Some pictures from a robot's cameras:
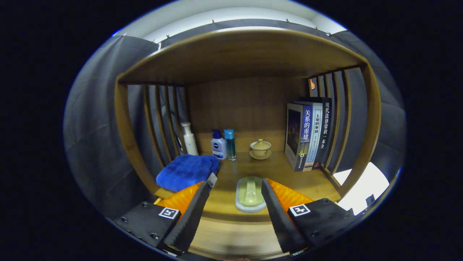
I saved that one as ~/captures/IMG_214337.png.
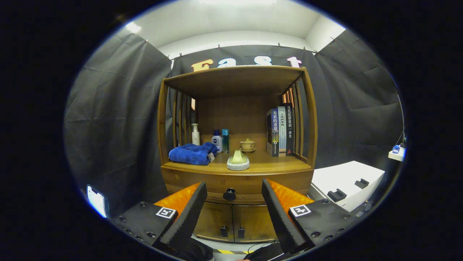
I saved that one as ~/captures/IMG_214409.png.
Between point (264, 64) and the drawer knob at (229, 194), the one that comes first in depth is the drawer knob at (229, 194).
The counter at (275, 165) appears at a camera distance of 40 centimetres.
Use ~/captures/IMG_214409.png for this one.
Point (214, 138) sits 66 centimetres from the camera.
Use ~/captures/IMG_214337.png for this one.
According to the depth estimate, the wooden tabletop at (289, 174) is 35 centimetres from the camera.
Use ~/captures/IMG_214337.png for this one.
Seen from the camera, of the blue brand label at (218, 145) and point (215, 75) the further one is the blue brand label at (218, 145).
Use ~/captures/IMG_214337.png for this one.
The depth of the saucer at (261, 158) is 45 centimetres.
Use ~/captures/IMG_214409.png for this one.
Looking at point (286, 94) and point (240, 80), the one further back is point (286, 94).
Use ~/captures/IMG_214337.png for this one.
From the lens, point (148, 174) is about 26 centimetres away.
